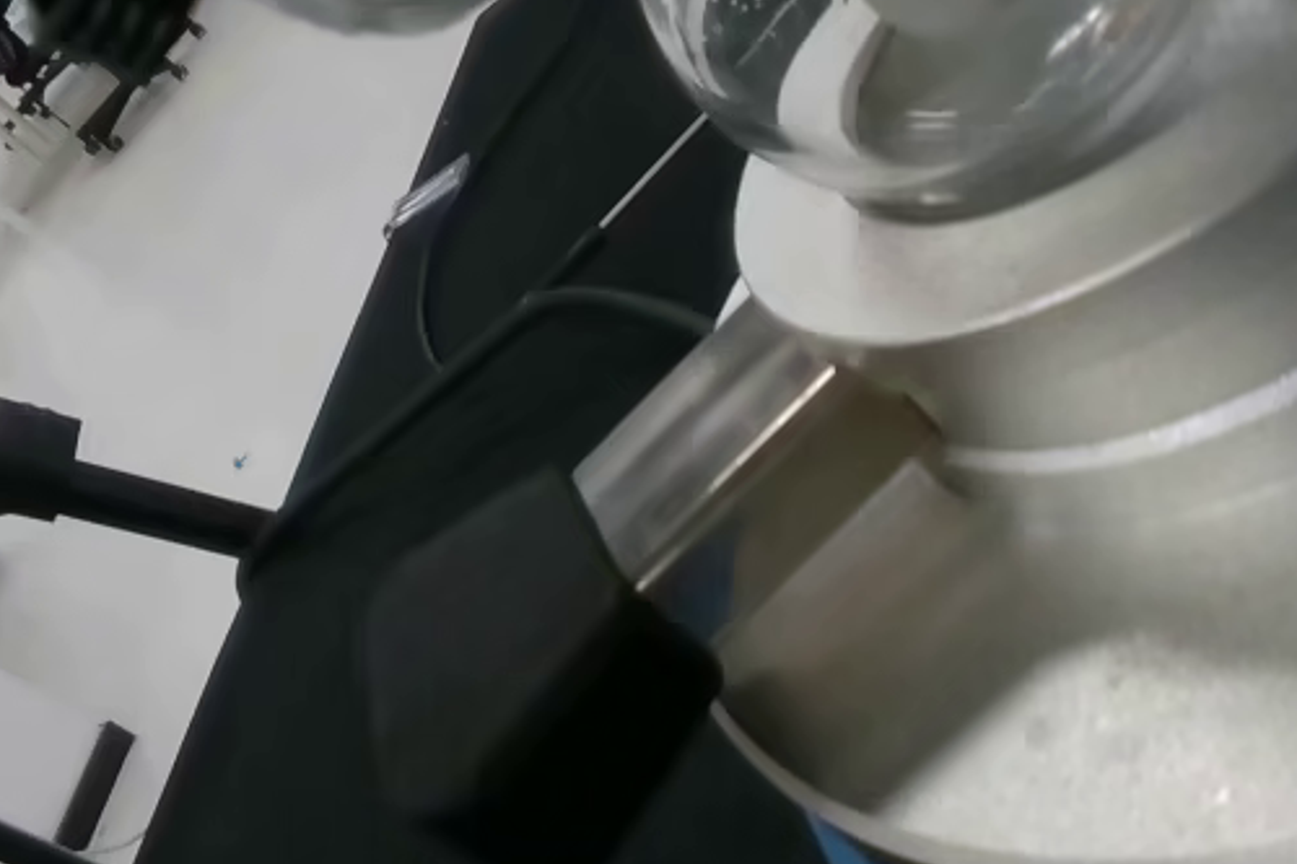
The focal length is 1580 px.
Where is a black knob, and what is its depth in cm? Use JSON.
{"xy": [530, 673], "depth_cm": 14.7}
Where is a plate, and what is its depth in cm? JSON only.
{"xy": [1046, 284], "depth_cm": 12.2}
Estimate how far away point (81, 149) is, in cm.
569.9
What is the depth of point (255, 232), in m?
3.558
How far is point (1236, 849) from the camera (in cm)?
11.1
